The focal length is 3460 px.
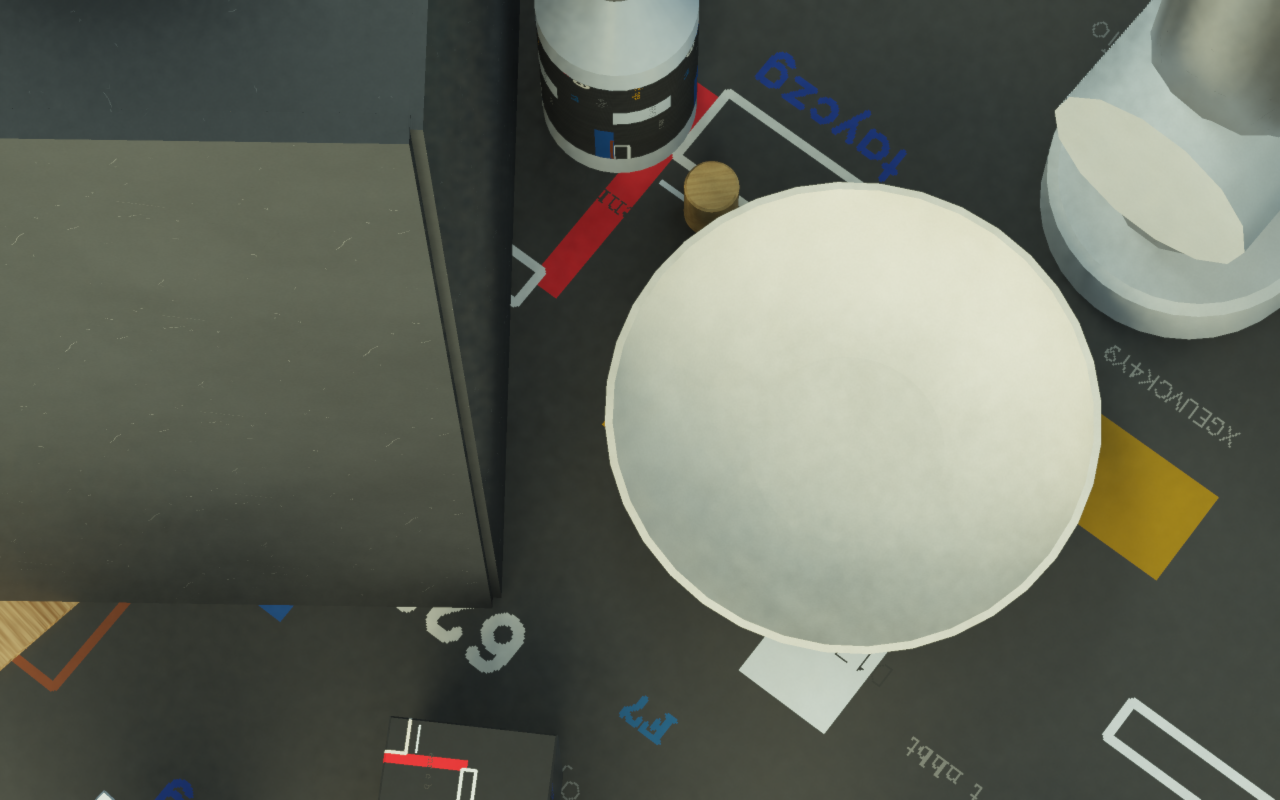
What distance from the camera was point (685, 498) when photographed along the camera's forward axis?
4.513ft

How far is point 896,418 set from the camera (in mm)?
1397

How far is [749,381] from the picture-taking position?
1.40 metres

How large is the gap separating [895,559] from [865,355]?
3.42 inches

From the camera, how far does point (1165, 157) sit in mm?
1276

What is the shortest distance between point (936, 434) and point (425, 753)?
0.26 metres

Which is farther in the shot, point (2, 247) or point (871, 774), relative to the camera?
point (871, 774)

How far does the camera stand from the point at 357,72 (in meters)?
0.93

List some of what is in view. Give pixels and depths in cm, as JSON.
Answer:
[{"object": "bowl", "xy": [853, 418], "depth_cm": 139.7}]

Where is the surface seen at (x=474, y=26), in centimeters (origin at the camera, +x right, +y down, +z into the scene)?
(-5.5, -12.3, 114.3)

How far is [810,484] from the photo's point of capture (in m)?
1.39

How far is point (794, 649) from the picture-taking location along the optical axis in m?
1.37

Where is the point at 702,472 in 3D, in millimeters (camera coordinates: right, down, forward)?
(25, 29, 1386)

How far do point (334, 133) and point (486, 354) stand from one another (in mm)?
327

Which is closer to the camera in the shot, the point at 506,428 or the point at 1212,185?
the point at 1212,185

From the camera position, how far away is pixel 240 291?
103.2 centimetres

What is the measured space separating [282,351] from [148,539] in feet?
0.75

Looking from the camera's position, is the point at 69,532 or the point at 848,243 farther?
the point at 848,243
